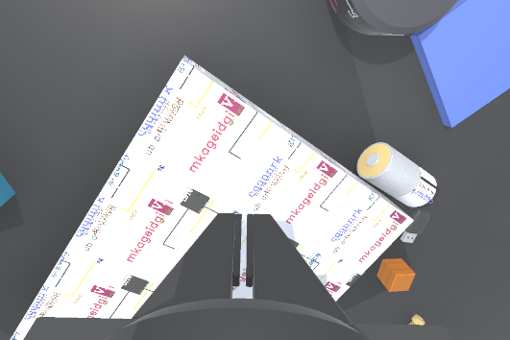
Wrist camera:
Say whether the arm needs to shift left or right to align with the plug. -> right
how far is the battery in front of gripper along the direction its pointing
[cm] No need to be exact. -> 9 centimetres
Q: how far are the fingertips from the tile at (x=482, y=43), in cm? No need to be exact. -> 23 centimetres
Let me know if the box at (x=198, y=181) or the block at (x=396, y=275) is nearer to the fingertips. -> the box
